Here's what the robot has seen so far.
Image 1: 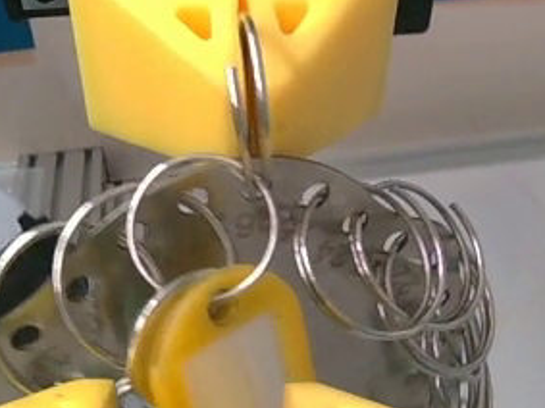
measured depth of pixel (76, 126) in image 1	768 millimetres
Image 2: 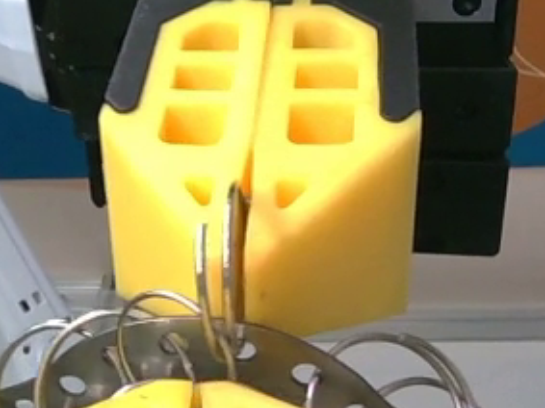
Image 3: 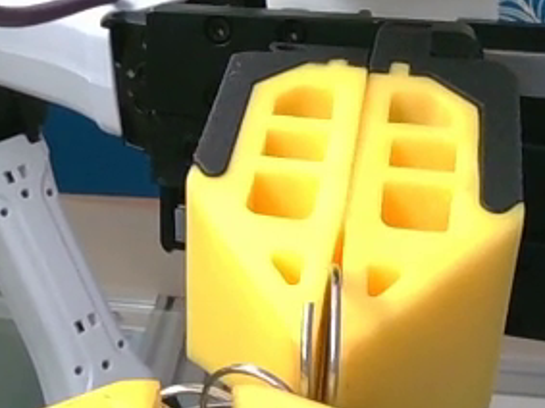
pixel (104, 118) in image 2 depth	116 millimetres
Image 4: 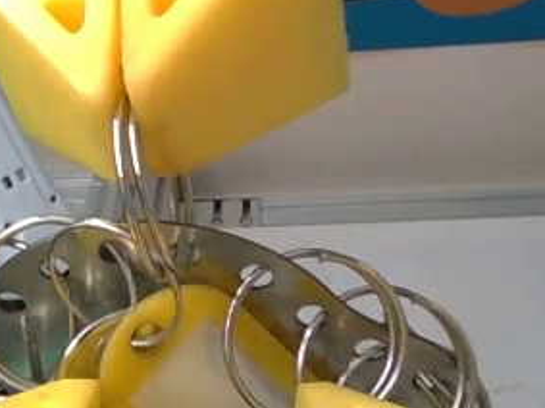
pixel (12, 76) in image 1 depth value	719 millimetres
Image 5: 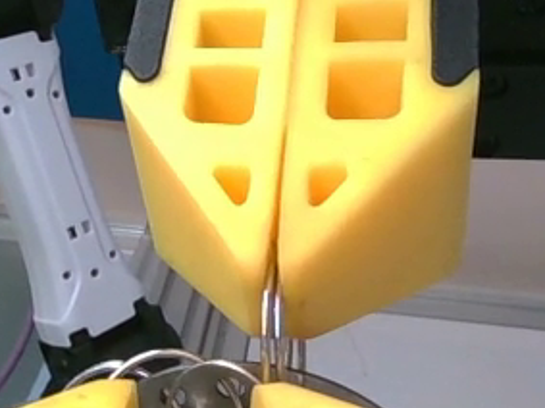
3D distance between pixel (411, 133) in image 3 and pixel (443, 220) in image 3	18 millimetres
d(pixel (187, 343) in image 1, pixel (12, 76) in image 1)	697 millimetres
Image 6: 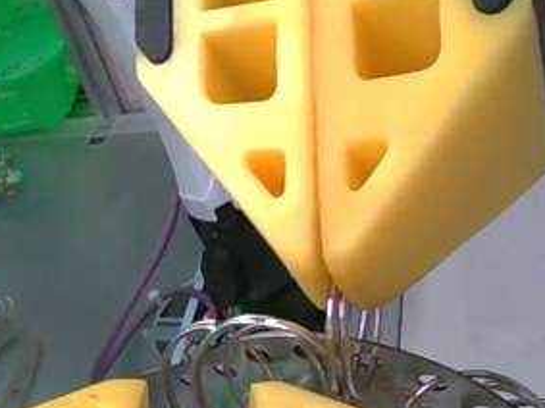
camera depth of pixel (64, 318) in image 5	459 millimetres
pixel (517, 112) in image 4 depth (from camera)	786 millimetres
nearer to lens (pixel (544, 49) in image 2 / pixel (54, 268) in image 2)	Pixel (544, 49) in image 2
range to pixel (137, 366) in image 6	595 millimetres
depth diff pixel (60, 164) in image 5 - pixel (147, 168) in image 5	348 millimetres
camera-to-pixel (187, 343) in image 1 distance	83 millimetres
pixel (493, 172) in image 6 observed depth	93 millimetres
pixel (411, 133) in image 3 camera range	126 millimetres
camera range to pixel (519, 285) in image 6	580 millimetres
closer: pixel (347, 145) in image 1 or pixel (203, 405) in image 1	Pixel (203, 405) in image 1
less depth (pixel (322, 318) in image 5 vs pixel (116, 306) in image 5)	Pixel (322, 318) in image 5
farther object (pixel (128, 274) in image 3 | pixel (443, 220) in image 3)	Pixel (128, 274) in image 3
